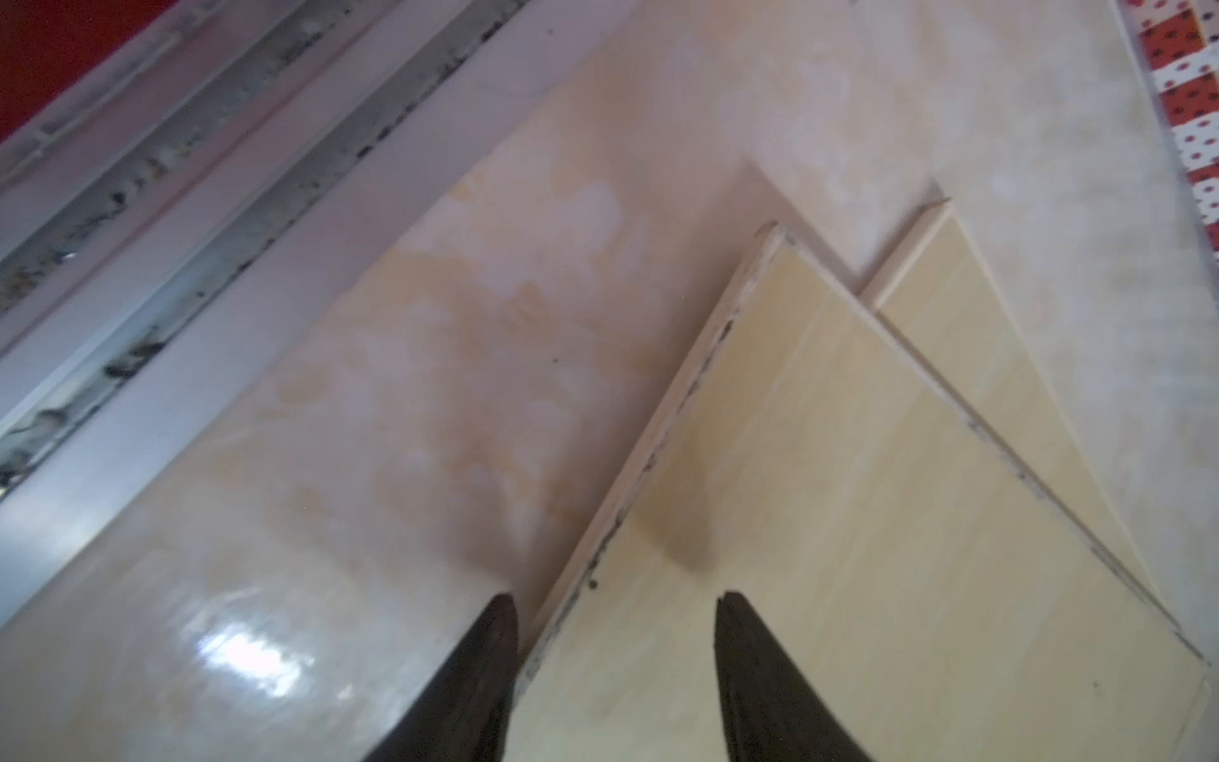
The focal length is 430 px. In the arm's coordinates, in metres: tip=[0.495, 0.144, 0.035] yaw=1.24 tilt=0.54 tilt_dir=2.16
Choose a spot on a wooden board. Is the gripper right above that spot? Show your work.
Wooden board: at (814, 485)
Spot straight below the gripper: (601, 593)
Error right in the image ≈ 0.063 m
Error up in the image ≈ 0.020 m
Image right, in the arm's axes = (cos(yaw), sin(yaw)) = (cos(1.24), sin(1.24)) = (0.325, 0.946)
Image up, in the arm's axes = (-sin(yaw), cos(yaw)) = (-0.946, 0.325)
Move = error right × image right + error up × image up = 0.063 × (0.325, 0.946) + 0.020 × (-0.946, 0.325) = (0.002, 0.066) m
Goal = tip + move = (0.495, 0.144) + (0.002, 0.066) = (0.497, 0.210) m
Distance to move = √(0.002² + 0.066²) = 0.066 m
Lined up (within 0.02 m)? 0.066 ≥ 0.02, so no
